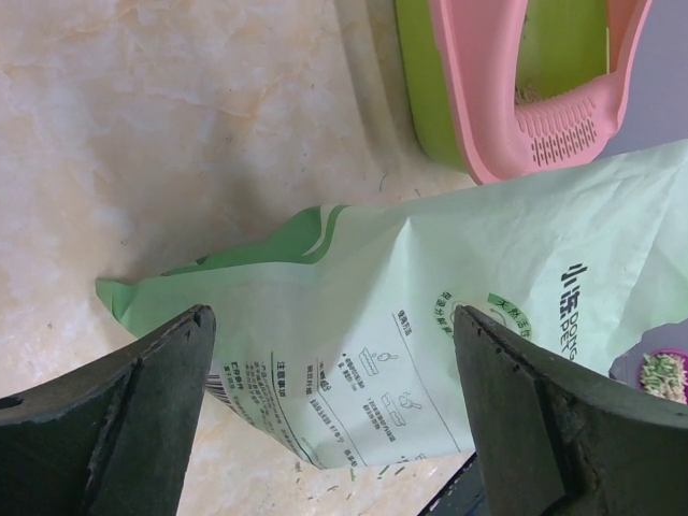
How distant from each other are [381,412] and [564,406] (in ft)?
0.604

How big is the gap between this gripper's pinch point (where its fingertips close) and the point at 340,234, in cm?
10.8

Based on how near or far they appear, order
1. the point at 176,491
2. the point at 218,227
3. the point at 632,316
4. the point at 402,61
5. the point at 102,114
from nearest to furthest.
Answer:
the point at 176,491 < the point at 632,316 < the point at 102,114 < the point at 218,227 < the point at 402,61

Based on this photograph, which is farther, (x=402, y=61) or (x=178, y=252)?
(x=402, y=61)

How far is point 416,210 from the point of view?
206 mm

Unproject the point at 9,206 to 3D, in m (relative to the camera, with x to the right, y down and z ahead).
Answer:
(-0.183, -0.028, 0.247)

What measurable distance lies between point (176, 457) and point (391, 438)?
17.0cm

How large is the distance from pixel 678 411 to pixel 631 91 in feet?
2.517

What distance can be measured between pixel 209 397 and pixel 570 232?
0.265 meters

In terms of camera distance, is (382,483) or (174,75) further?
(382,483)

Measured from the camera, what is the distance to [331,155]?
0.388 m

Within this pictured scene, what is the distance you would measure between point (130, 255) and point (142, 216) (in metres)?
0.026

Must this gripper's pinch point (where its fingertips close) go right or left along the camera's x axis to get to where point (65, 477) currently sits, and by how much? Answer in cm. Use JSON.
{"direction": "left", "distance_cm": 3.8}

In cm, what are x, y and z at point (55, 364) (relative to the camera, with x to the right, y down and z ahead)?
(-17.1, 6.3, 26.9)

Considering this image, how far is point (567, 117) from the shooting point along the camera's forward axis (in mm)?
450

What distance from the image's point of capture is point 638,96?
0.684 m

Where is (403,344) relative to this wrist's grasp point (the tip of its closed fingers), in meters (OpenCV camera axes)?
(0.034, 0.025, 0.088)

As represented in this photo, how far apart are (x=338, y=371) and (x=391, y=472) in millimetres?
303

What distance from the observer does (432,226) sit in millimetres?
203

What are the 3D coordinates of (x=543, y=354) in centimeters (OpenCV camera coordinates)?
(4.4, 2.2, 10.4)

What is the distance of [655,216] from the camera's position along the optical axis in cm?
19.5

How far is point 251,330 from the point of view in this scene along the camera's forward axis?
247mm

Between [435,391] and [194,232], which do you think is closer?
[435,391]

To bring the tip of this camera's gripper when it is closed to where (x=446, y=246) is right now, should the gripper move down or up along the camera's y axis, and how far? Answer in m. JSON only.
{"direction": "up", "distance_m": 0.024}

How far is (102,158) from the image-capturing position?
275 mm

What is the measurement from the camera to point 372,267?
21.7cm

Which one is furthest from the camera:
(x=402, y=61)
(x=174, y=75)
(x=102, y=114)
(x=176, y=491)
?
(x=402, y=61)
